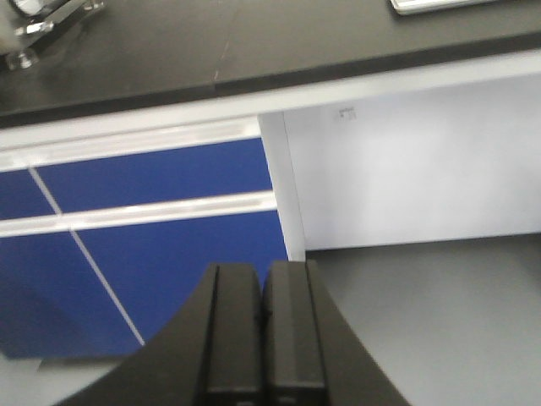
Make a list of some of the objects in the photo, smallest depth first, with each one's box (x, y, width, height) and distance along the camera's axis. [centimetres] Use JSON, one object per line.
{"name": "blue drawer cabinet", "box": [38, 139, 233, 73], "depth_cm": 67.4}
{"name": "blue drawer cabinet", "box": [0, 170, 52, 50], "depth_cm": 74.2}
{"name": "blue drawer cabinet", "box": [79, 211, 208, 128], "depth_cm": 84.4}
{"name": "blue drawer cabinet", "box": [0, 233, 139, 124], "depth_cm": 93.7}

